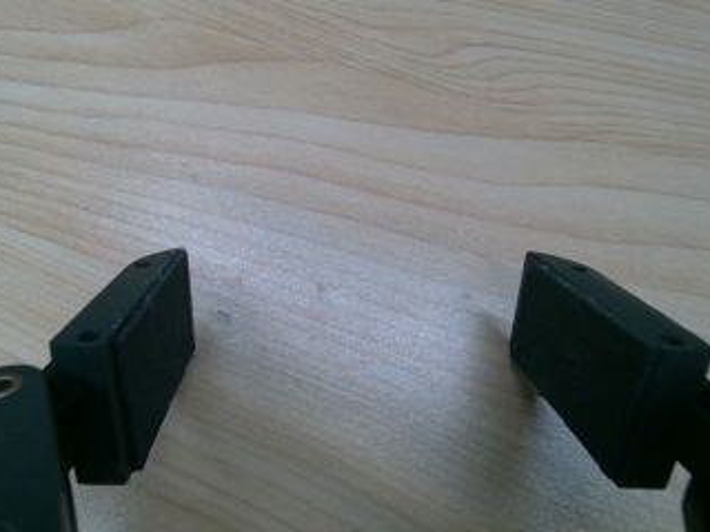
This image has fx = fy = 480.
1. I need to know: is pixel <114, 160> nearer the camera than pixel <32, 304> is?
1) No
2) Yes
1)
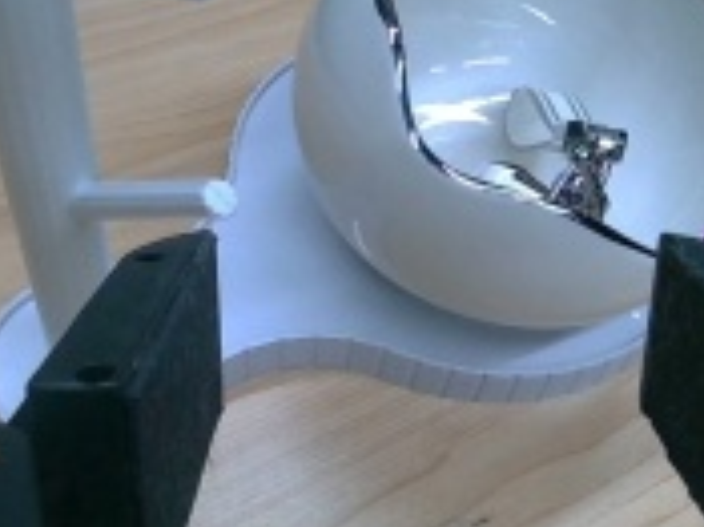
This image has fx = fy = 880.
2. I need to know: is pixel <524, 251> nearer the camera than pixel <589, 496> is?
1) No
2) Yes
2)
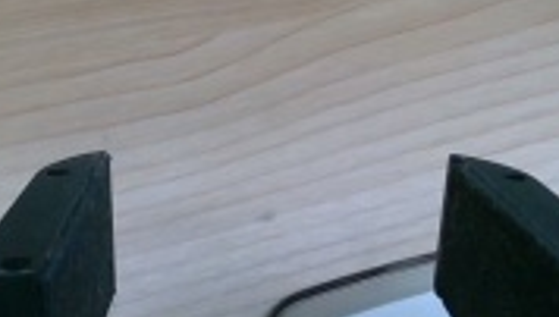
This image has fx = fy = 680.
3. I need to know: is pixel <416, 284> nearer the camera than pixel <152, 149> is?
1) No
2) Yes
2)
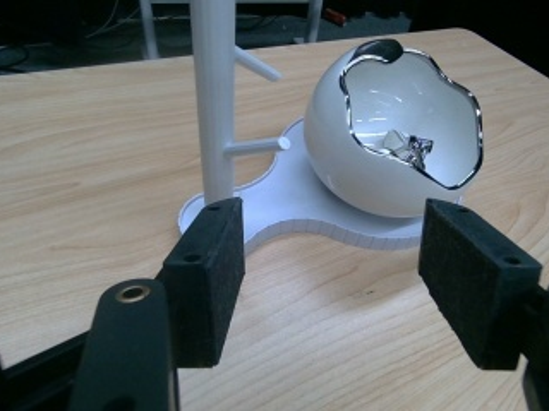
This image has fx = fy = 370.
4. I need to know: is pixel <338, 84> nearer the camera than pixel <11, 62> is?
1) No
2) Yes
2)
